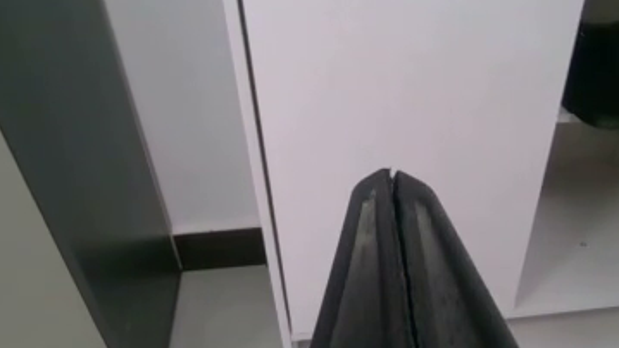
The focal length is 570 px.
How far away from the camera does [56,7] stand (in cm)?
50.5

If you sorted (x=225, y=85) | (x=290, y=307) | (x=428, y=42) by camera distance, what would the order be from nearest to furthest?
(x=428, y=42) < (x=290, y=307) < (x=225, y=85)

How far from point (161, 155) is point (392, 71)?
417 millimetres

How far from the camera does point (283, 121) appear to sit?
16.42 inches

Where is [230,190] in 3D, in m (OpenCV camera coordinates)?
(-0.105, 0.024, 0.763)

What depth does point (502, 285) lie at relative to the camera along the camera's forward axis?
52.2 centimetres

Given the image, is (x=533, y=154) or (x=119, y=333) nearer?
(x=533, y=154)

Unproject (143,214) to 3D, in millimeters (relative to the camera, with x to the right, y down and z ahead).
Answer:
(-197, 50, 684)

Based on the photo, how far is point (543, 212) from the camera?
0.66 meters

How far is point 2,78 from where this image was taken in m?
0.41

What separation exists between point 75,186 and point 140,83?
0.20 m

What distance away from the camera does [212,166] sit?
740mm

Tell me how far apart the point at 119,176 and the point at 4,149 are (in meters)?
0.20

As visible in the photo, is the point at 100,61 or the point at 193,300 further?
the point at 193,300

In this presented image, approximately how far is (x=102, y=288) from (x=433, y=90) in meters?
0.36

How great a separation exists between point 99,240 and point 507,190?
0.38 meters

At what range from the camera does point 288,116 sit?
1.359 ft

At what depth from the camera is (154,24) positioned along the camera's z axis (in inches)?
24.99

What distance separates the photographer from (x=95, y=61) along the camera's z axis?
0.58 metres

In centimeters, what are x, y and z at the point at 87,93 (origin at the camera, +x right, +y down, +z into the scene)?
(-21.0, -7.5, 55.3)

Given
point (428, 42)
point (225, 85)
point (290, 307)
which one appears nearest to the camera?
point (428, 42)

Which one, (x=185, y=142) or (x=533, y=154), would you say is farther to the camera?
(x=185, y=142)

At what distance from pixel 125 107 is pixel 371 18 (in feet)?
1.26
